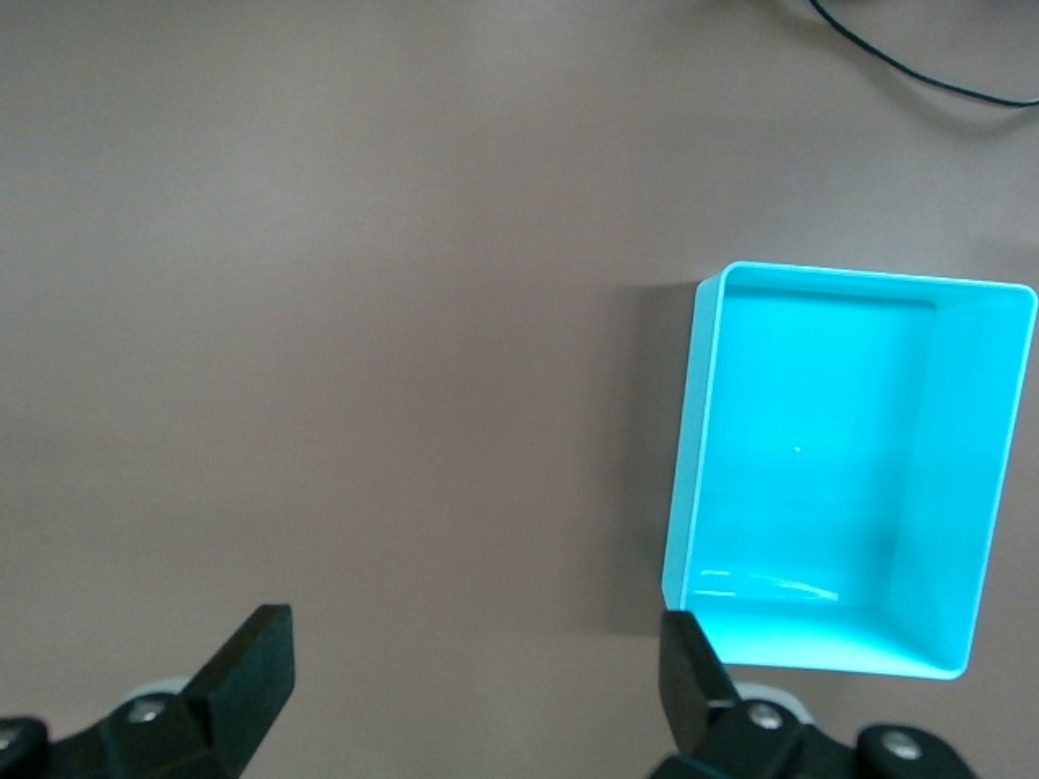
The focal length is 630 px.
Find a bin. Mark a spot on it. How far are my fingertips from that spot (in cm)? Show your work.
Where the fingertips would meet: pixel (482, 620), depth ≈ 16.4 cm
Bin: pixel (689, 471), depth ≈ 53.1 cm
Ahead = object depth − fingertip depth = 53.1 − 16.4 = 36.7 cm
Right of the fingertips ≈ 15.1 cm
Down from the fingertips ≈ 0.7 cm
Straight-line distance = √(ahead² + right² + down²) = √(36.7² + 15.1² + 0.7²) = 39.7 cm
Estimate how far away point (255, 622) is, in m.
0.137
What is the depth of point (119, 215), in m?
0.555
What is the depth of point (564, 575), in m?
0.603
